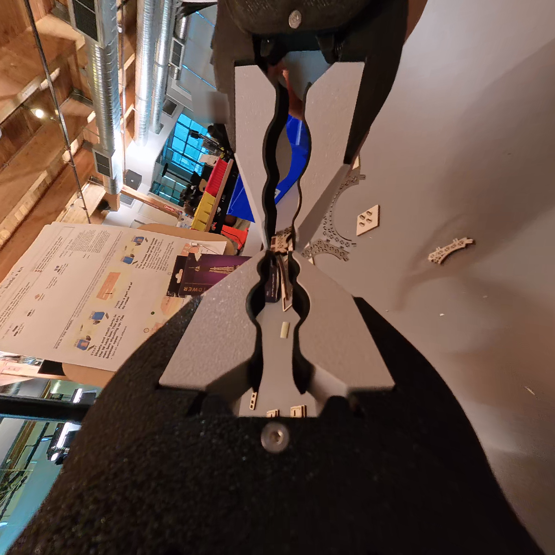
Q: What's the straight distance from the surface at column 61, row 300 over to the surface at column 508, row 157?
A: about 66.6 centimetres
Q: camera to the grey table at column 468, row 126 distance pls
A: about 22.2 centimetres
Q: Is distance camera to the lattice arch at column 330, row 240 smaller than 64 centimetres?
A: yes
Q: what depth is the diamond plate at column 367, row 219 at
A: about 29.3 centimetres
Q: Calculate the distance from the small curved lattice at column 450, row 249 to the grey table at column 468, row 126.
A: about 13.1 centimetres
